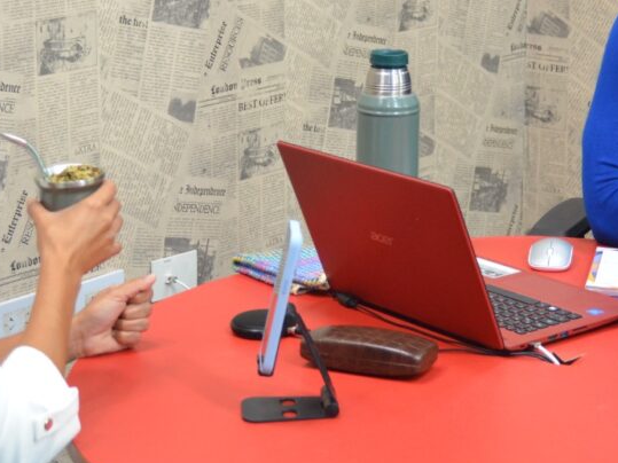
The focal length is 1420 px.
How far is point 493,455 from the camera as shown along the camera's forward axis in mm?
1518

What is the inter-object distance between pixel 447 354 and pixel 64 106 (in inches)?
51.4

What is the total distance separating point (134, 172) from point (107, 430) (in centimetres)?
143

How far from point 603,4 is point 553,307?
2067 millimetres

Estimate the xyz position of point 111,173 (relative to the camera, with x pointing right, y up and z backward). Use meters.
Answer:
(-0.41, 0.12, -2.98)

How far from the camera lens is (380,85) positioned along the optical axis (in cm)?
239

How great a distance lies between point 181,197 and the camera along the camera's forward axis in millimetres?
3131

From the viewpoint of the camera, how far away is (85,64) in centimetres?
287

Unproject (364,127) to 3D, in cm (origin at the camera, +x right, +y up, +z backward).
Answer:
(10, 18, -245)

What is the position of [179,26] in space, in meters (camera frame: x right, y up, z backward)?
(-0.28, 0.44, -3.03)

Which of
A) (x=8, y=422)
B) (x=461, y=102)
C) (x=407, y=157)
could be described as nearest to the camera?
(x=8, y=422)

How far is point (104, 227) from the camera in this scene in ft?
5.66

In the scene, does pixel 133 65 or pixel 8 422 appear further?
pixel 133 65

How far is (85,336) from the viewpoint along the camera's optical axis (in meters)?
1.86

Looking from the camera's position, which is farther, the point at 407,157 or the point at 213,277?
the point at 213,277

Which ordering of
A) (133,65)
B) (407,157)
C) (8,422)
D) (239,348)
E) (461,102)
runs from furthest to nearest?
(461,102)
(133,65)
(407,157)
(239,348)
(8,422)

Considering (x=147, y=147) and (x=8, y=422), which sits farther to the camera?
(x=147, y=147)

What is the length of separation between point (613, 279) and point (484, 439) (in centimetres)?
58

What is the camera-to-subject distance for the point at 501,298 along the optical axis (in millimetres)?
1969

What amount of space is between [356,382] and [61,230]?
1.30 feet

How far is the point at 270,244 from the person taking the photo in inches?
132

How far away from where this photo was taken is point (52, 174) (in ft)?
5.79

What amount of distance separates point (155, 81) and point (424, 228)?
142cm
